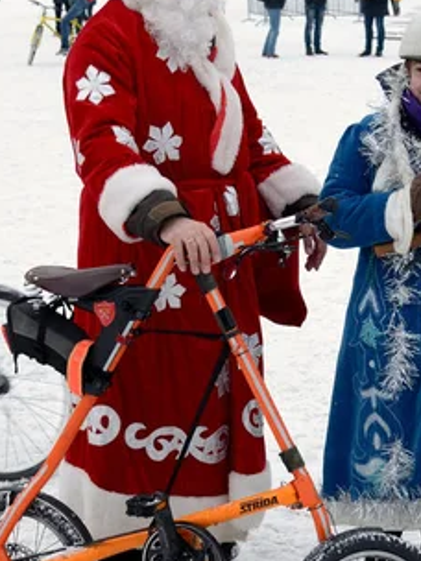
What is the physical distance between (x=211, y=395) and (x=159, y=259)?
1.00 feet

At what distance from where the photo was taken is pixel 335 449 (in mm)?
2685

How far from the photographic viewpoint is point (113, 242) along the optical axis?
2.69 m

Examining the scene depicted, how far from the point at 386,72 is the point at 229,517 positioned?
927mm

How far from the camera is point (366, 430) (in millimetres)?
2619

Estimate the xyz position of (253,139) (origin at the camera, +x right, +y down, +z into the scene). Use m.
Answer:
(0.09, -0.31, 2.88)

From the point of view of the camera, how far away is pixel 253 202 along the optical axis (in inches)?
110

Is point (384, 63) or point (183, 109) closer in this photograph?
point (183, 109)

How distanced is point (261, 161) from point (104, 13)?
1.55ft

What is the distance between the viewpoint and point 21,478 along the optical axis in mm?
3572

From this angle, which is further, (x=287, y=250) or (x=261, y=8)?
(x=261, y=8)

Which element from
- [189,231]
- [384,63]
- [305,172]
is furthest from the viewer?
[384,63]

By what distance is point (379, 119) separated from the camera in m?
2.61

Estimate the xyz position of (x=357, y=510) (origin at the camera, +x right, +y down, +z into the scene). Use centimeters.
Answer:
(29, 46, 264)

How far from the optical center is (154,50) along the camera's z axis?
266 cm

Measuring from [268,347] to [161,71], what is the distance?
2.12m

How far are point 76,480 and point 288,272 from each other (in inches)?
25.0

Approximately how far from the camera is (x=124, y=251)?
2.69m

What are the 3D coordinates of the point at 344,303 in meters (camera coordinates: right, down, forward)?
(0.53, 0.09, 5.20)

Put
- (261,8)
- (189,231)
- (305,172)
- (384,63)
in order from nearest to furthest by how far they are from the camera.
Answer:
(189,231) → (305,172) → (384,63) → (261,8)

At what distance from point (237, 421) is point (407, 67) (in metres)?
0.80

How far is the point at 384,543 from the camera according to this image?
2.30 m
